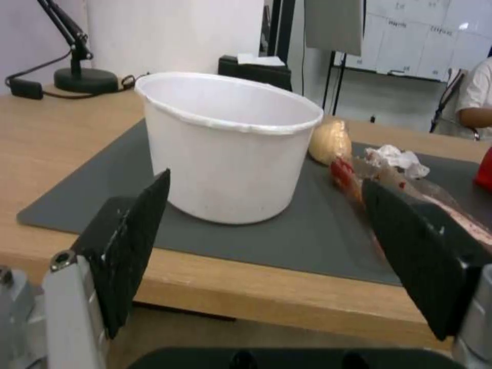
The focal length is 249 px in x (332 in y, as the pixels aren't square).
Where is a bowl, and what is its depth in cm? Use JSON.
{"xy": [225, 153], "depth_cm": 22.4}
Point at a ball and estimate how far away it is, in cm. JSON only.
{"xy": [329, 142], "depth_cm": 42.0}
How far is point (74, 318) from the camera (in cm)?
6.2
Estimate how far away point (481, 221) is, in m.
0.351
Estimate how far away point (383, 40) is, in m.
2.569
